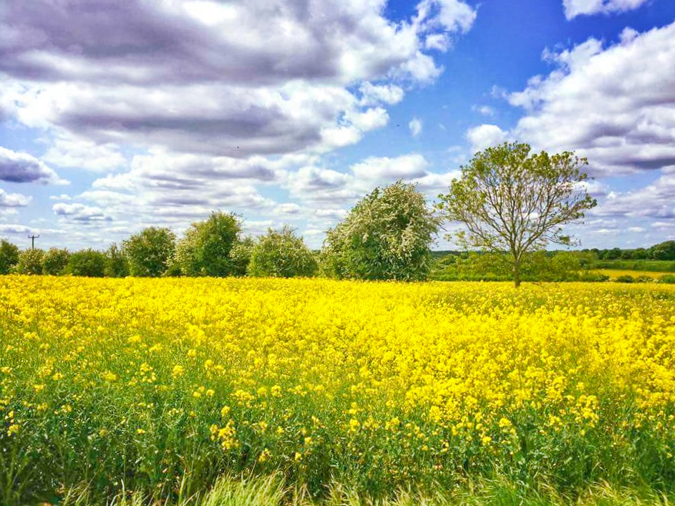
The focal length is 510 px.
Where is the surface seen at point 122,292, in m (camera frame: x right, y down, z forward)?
(-6.41, 1.17, 15.28)

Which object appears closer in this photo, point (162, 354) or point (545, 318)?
point (162, 354)

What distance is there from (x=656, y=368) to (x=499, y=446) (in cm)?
284

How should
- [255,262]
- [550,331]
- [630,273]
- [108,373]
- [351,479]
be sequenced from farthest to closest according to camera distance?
[630,273], [255,262], [550,331], [108,373], [351,479]

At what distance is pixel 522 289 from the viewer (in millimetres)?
19641

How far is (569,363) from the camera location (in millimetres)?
7629

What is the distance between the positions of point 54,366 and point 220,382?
2183 millimetres

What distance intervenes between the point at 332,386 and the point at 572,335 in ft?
17.5

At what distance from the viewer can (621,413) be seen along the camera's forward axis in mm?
5855

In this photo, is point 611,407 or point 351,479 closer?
point 351,479

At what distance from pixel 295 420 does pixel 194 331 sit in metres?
3.78

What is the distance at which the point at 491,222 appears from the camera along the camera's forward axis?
24516 mm

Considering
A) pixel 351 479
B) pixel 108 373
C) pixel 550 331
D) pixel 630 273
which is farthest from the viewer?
pixel 630 273

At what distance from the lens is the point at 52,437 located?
5090mm

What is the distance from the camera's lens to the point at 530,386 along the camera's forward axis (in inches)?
253

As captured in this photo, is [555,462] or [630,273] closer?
[555,462]

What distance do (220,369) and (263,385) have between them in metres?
0.56

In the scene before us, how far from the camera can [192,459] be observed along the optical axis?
5.07 meters

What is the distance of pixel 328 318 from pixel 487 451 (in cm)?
582

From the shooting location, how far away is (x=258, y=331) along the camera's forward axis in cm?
927

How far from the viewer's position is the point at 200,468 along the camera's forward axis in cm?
510

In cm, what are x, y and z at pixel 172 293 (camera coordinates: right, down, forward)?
(-486, 118, 1512)

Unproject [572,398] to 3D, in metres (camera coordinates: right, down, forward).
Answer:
(2.65, 1.63, 5.75)
